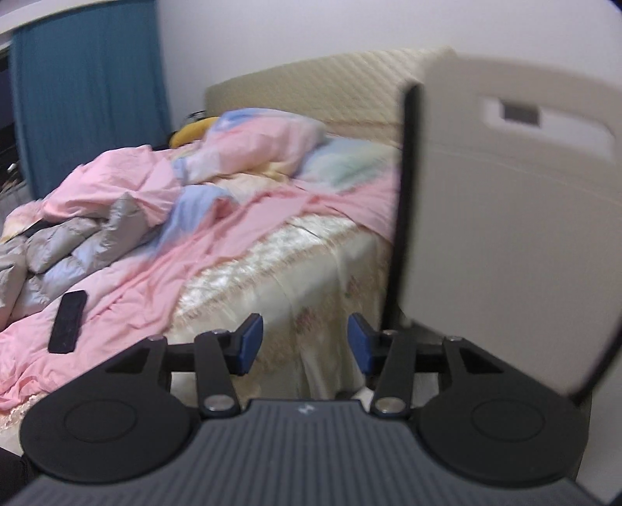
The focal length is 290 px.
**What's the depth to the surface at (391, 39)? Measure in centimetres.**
That's 102.2 centimetres.

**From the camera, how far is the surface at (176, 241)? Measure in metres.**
Depth: 0.663 metres.

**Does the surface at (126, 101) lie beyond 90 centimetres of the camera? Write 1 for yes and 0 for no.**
1

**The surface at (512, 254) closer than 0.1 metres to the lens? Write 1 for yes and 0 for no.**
0

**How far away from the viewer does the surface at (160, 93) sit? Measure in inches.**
The camera is 95.7 inches from the surface at (160, 93).

